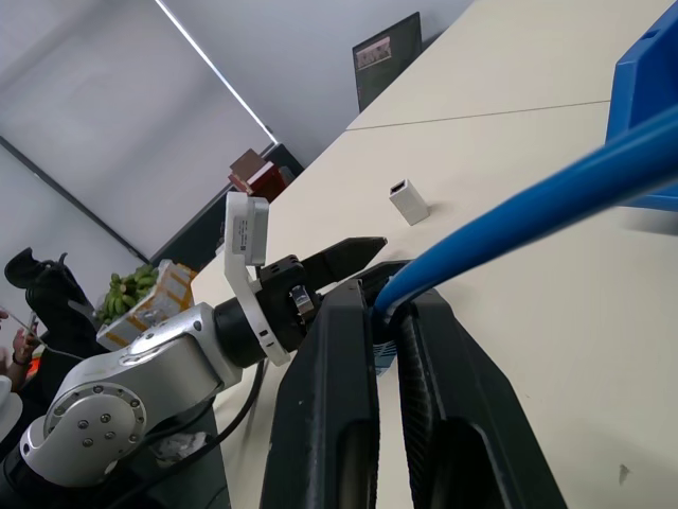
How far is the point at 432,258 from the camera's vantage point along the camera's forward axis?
0.06 meters

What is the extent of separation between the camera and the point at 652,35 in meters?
0.20

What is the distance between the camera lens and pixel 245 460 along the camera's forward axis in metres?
0.29

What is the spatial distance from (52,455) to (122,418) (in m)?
0.04

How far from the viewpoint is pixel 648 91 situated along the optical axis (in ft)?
0.63

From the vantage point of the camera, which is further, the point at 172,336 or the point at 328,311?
the point at 172,336

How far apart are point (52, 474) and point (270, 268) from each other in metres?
0.17

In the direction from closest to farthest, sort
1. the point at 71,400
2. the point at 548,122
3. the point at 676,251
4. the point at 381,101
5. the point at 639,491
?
the point at 639,491 < the point at 676,251 < the point at 71,400 < the point at 548,122 < the point at 381,101

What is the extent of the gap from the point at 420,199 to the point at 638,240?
16.9cm

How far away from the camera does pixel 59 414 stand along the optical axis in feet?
0.79

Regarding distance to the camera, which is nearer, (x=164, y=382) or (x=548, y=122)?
(x=164, y=382)

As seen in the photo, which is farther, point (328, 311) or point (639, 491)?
point (639, 491)

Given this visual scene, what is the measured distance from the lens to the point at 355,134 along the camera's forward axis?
667mm

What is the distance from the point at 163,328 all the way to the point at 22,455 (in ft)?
0.34

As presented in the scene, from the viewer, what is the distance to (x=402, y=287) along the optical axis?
71 millimetres

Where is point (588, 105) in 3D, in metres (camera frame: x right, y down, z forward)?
(0.194, -0.113, 0.315)

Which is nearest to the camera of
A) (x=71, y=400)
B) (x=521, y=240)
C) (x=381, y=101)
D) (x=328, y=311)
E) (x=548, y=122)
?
(x=521, y=240)

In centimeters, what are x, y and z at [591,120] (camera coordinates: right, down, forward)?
(18.7, -9.7, 30.0)

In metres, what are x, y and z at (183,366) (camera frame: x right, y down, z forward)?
(-0.093, 0.070, 0.260)

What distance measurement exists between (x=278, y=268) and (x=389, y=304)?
0.20 metres

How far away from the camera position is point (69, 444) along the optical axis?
0.24 m

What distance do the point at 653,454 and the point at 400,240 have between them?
233mm

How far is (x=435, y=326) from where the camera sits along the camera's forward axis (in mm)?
73
